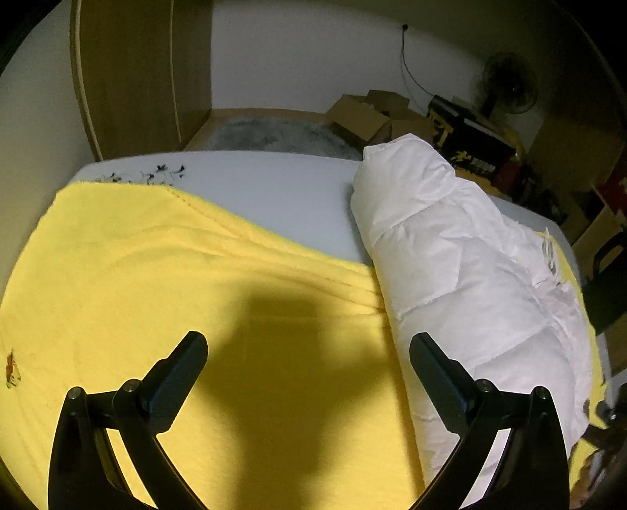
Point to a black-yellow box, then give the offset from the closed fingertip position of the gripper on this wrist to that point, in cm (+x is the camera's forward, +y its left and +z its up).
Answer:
[466,141], offset (95.5, -91.2, 75.5)

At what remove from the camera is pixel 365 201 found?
0.821 ft

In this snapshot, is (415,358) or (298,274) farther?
(298,274)

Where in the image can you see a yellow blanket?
(195, 297)

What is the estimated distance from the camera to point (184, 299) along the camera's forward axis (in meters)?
0.196

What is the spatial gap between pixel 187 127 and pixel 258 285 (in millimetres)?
1203

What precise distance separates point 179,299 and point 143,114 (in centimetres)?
80.5

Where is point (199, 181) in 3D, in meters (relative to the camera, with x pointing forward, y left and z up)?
(0.307, 0.161, 0.117)

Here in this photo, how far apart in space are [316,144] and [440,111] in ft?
2.872

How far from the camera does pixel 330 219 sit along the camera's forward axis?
0.298m

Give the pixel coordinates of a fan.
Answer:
(507, 84)

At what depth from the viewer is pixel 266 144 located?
1079mm

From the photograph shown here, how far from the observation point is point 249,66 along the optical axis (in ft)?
3.432

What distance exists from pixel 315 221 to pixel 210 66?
4.822 feet

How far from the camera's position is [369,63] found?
1.058 meters

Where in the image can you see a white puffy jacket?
(466, 270)

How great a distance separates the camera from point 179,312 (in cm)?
18.9

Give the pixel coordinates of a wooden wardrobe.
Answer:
(137, 74)

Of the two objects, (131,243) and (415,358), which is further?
(131,243)

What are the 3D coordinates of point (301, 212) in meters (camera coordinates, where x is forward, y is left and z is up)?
(0.299, 0.013, 0.064)

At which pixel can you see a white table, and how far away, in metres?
(255,188), 0.313 metres

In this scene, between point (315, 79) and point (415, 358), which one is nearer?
point (415, 358)

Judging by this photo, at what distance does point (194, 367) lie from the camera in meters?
0.088
